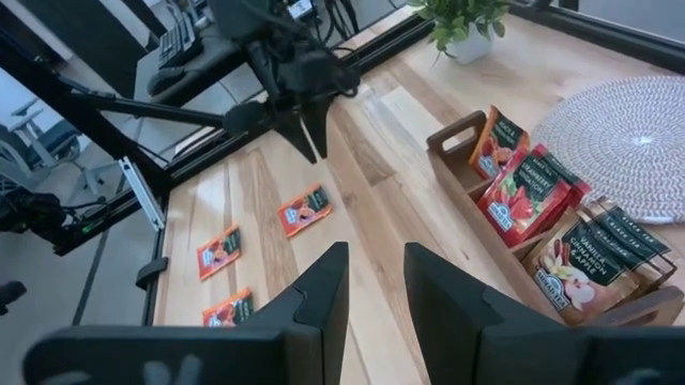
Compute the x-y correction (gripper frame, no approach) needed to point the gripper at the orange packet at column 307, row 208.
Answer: 2.5 inches left, then 5.4 inches down
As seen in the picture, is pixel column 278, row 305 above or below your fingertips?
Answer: below
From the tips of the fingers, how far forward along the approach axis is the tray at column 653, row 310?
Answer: approx. 3.3 inches
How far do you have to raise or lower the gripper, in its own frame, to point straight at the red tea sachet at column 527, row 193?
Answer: 1.9 inches down
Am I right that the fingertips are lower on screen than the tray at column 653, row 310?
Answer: no
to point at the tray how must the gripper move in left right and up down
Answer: 7.3 inches right, then 3.5 inches down
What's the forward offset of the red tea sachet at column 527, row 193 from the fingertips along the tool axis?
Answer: approx. 7.3 inches
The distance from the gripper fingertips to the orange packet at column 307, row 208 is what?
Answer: approx. 15.5 inches
